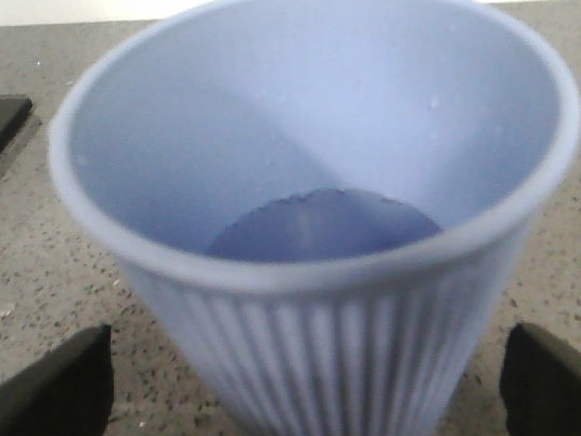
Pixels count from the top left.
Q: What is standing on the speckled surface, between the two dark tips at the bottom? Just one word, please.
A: Cup
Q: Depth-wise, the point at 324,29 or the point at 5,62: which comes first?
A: The nearer one is the point at 324,29.
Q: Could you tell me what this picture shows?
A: A light-blue cup with ribbed sides stands on a speckled grey surface, with the dark tips of a gripper on either side of it.
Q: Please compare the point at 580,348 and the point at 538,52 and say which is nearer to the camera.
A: The point at 538,52 sits closer.
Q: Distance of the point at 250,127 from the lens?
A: Depth: 125 millimetres.
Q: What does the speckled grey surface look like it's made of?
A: It looks like stone or concrete.
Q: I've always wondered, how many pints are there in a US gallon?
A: There are eight US pints in a US gallon.
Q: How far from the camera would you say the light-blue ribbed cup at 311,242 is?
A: 135 millimetres or so.
